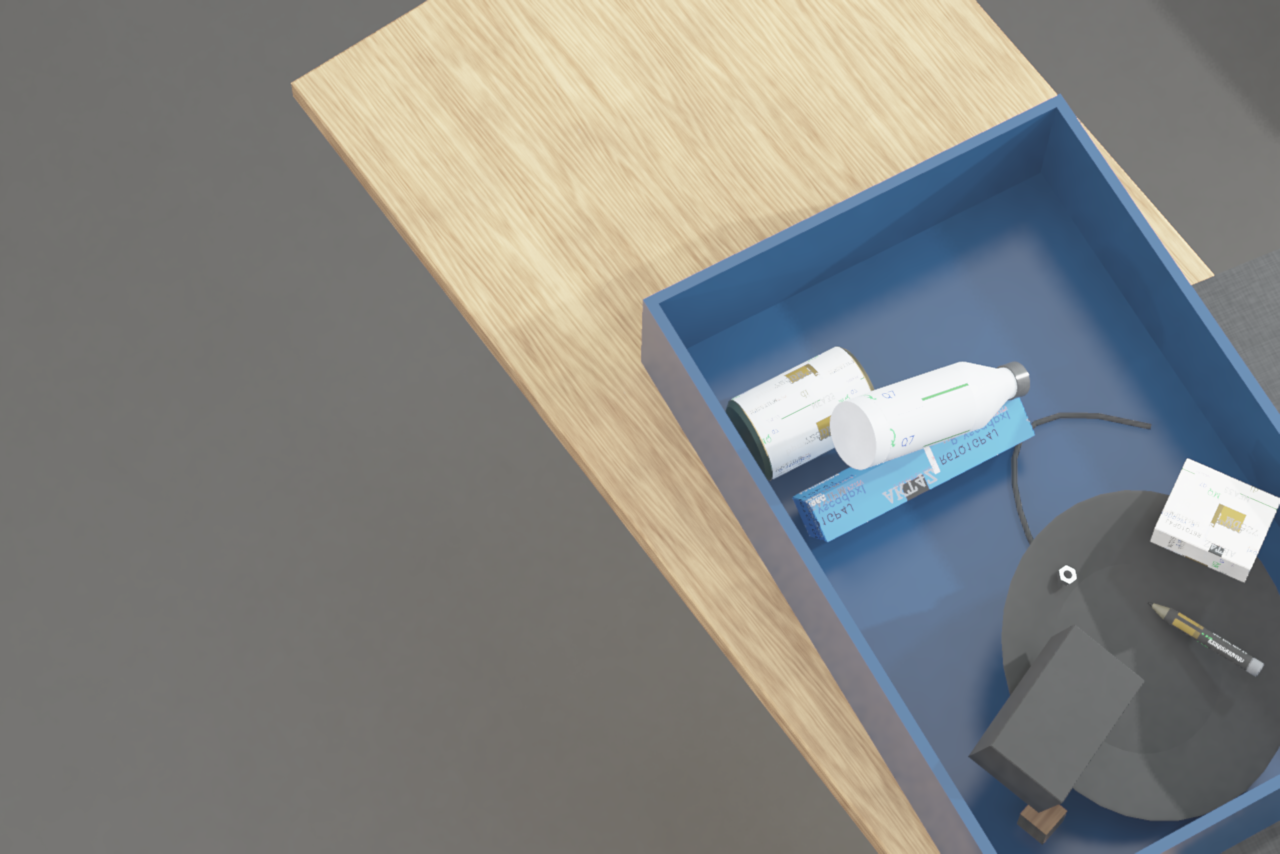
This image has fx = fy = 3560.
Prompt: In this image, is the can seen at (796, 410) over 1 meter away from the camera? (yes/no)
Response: yes

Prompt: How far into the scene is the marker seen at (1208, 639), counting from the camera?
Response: approximately 2.87 meters

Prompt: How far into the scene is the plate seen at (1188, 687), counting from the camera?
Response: approximately 2.88 meters

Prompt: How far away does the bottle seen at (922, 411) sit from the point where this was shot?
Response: approximately 2.84 meters

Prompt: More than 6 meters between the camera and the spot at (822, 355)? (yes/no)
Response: no

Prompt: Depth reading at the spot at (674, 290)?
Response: approximately 2.90 meters

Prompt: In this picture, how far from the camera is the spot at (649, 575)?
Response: approximately 3.82 meters

